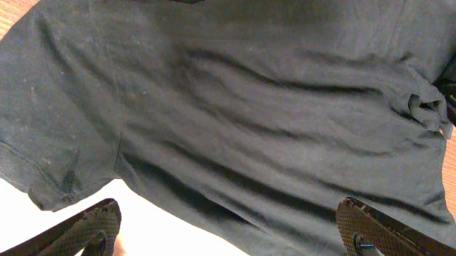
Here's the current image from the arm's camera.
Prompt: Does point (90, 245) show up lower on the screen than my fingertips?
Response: Yes.

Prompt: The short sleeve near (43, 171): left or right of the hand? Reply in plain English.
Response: Left!

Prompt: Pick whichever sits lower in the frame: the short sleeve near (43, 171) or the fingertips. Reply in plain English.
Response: The fingertips are lower in the frame.

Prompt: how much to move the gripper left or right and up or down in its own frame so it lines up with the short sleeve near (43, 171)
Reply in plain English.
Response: Move 17.5 centimetres to the left and 5.8 centimetres down.

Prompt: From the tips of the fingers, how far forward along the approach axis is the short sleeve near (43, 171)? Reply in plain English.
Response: Roughly 10.4 centimetres ahead of the tips.

